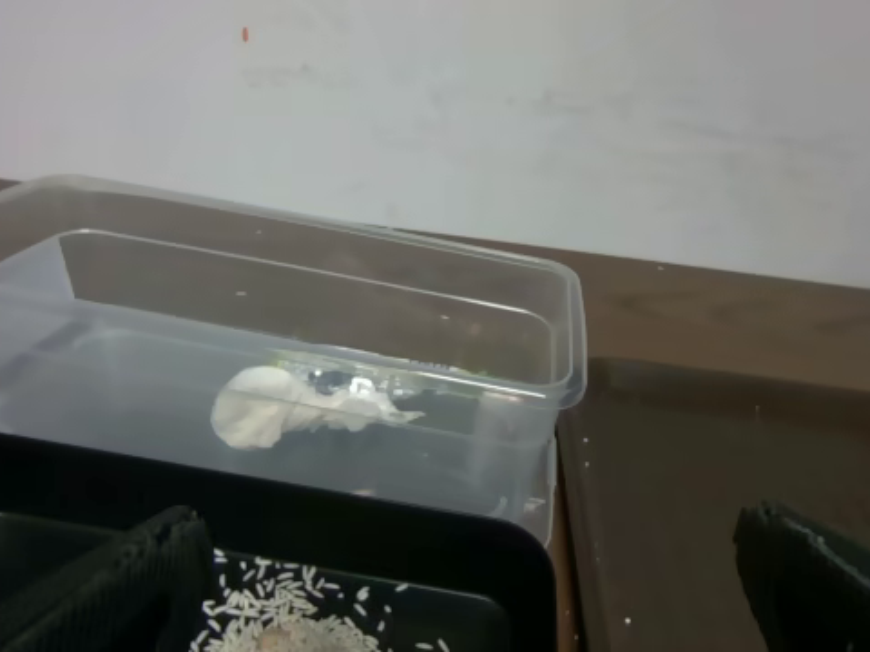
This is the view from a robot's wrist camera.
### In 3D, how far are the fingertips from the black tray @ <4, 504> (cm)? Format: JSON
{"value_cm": 27.7}

